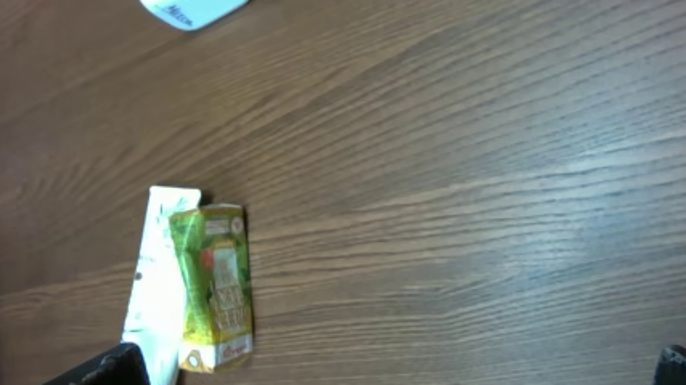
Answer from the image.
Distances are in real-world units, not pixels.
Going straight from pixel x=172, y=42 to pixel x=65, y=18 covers 182mm.
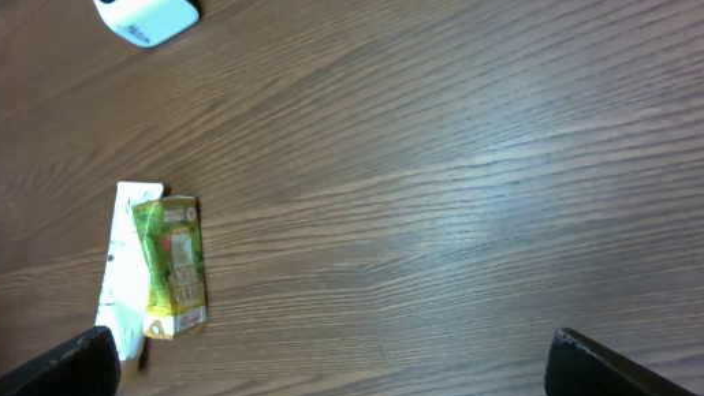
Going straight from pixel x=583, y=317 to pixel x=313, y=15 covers 344mm.
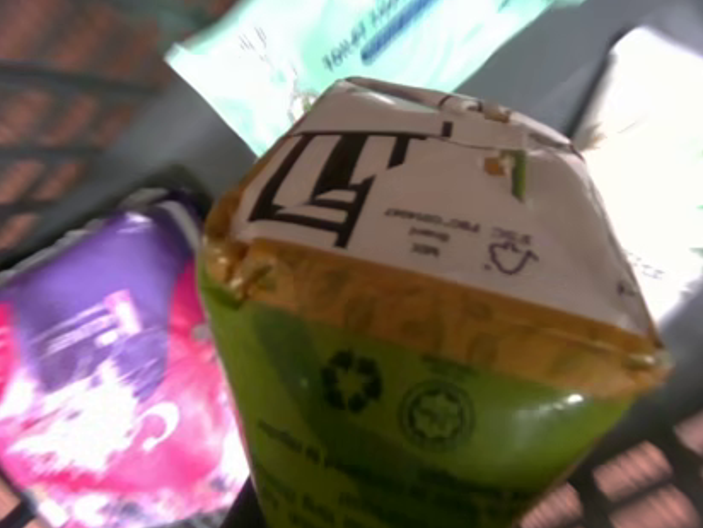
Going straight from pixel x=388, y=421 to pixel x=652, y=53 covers 190mm.
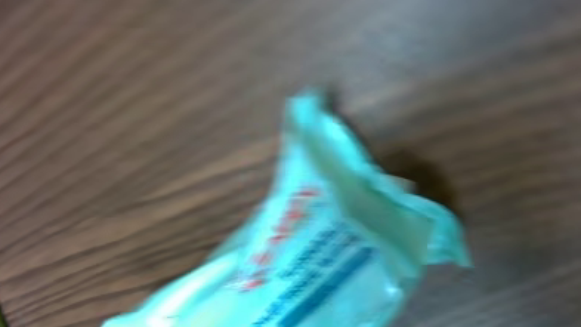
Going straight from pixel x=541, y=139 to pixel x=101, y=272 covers 192mm.
